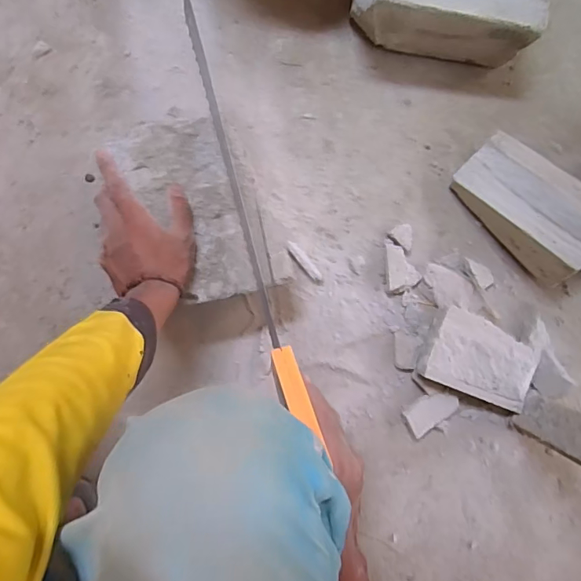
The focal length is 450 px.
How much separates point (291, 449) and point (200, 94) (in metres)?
0.493

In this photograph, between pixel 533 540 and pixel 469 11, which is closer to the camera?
pixel 469 11

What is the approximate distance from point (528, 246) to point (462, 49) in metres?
0.275

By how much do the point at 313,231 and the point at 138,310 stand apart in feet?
0.968

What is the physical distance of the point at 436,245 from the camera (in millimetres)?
633

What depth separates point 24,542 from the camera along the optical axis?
21.7 centimetres

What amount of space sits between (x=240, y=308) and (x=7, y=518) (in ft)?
1.303

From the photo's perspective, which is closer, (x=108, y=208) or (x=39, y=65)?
(x=108, y=208)

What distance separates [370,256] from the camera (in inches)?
24.40

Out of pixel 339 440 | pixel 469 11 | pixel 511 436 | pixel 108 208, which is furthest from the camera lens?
pixel 511 436

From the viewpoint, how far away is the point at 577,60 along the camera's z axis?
63.4cm

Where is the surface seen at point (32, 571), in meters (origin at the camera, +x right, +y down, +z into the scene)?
(-0.128, 0.140, 0.229)

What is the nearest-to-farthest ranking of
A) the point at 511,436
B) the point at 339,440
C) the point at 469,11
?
the point at 339,440, the point at 469,11, the point at 511,436

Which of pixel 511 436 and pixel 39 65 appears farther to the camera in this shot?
pixel 511 436

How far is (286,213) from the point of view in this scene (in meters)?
0.604

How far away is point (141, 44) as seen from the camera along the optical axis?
1.869ft

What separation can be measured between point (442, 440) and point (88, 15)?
0.728 metres

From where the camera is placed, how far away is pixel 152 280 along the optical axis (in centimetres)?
43.8

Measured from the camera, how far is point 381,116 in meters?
0.617

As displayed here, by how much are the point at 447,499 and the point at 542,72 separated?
0.627 m

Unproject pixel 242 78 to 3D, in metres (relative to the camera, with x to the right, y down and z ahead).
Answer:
(-0.062, -0.271, 0.571)

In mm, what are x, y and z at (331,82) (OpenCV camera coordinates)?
(56, -280, 602)

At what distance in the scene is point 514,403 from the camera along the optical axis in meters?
0.612
